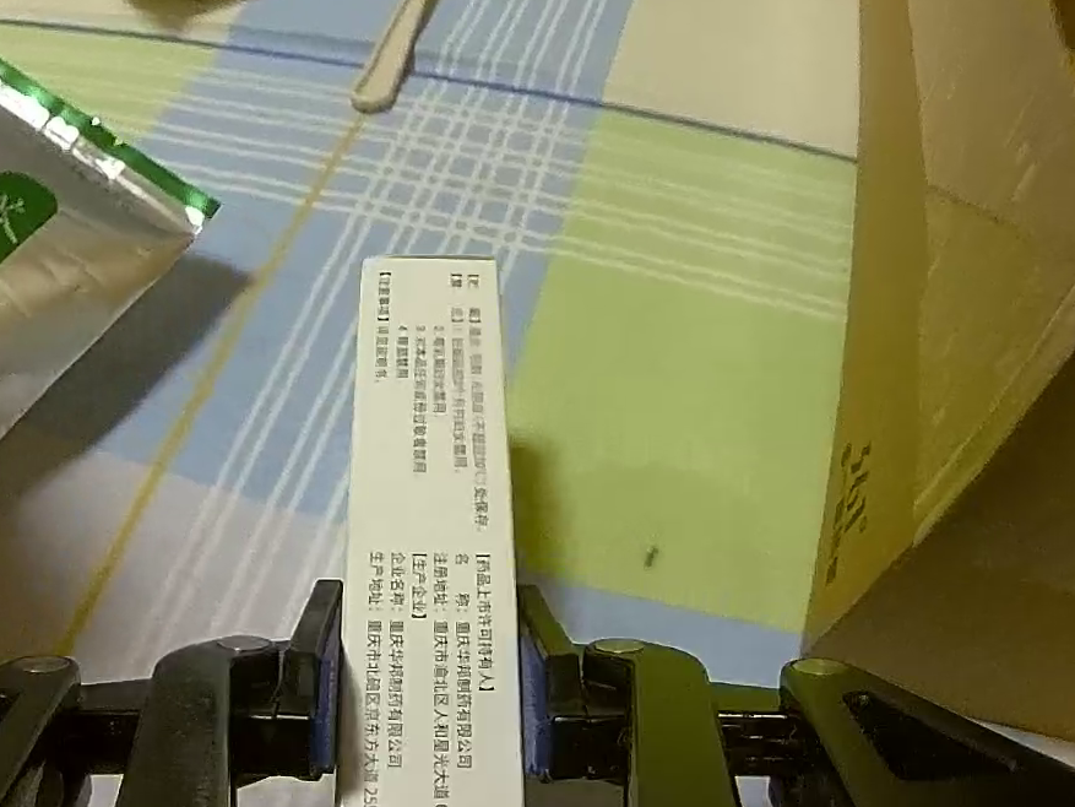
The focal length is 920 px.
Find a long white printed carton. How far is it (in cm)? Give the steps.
Location: (435, 471)
Edges: (346, 558), (514, 558)
Size in pixels = 514 - 346 = 168 px
Real size ≈ 2.3 cm
Distance from the camera = focal length × real size / size in pixels = 920 × 2.3 / 168 = 12.6 cm
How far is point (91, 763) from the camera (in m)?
0.085
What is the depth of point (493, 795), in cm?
10.4
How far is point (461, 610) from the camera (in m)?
0.119
